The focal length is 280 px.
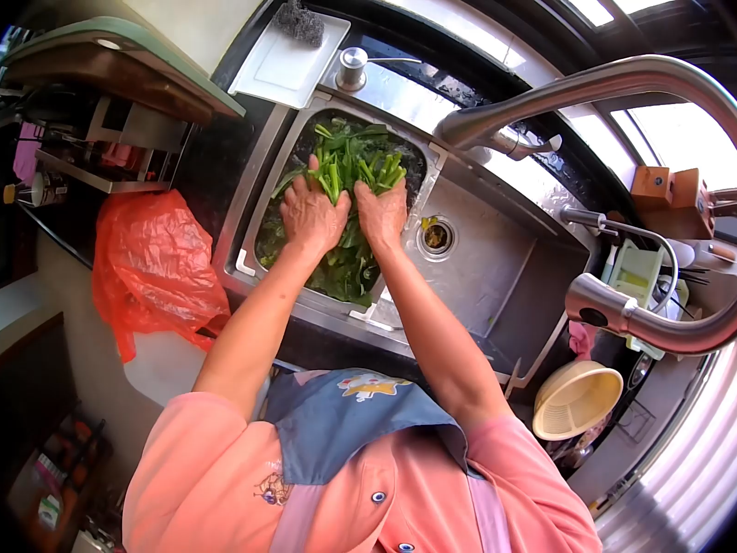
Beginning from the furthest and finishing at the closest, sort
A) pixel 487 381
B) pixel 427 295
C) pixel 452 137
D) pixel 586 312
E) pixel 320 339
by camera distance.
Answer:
pixel 320 339
pixel 452 137
pixel 427 295
pixel 487 381
pixel 586 312

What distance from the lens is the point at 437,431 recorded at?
28.6cm

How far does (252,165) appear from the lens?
15.60 inches

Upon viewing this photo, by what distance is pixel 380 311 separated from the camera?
23.27 inches

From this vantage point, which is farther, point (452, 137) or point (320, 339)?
point (320, 339)

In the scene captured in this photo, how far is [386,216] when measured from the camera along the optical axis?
406mm

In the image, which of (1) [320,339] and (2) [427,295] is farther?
(1) [320,339]

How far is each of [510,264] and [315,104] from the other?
25.78 inches

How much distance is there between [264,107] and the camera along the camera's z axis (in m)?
0.37

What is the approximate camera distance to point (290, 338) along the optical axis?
0.49 meters

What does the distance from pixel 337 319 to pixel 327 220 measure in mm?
186

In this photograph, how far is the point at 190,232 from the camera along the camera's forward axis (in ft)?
1.15

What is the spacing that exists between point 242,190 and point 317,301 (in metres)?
0.24

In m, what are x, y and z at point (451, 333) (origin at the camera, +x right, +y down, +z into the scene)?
(0.103, 0.072, 0.339)

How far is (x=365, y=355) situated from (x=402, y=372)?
8.3cm

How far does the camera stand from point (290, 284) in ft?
1.23

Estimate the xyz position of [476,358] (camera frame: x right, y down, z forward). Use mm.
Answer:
(136, 104, 329)

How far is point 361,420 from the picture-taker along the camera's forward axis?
29.3cm

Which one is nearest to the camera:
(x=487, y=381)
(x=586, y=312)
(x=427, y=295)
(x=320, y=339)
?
(x=586, y=312)

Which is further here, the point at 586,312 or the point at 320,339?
the point at 320,339

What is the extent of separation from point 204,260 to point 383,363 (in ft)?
1.18

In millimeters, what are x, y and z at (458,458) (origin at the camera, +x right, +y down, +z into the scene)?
(82, 168, 211)

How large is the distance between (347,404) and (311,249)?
0.707ft
